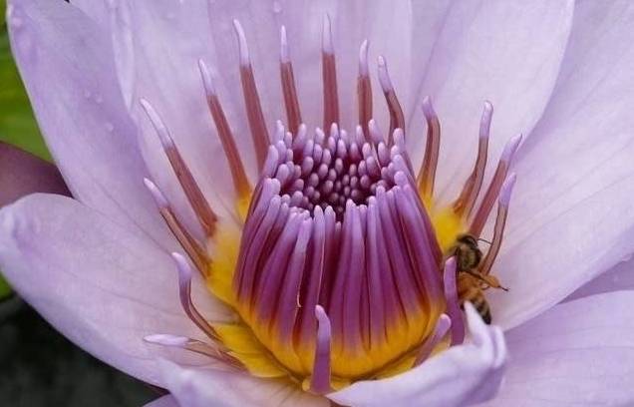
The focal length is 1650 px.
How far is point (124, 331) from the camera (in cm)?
21.3
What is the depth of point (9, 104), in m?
0.266
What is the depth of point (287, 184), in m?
0.227
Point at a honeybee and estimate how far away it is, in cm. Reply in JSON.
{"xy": [473, 275], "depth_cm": 22.2}
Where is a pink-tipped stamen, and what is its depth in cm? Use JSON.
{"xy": [251, 100], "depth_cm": 23.6}
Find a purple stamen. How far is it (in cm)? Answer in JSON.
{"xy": [322, 354], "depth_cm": 21.0}
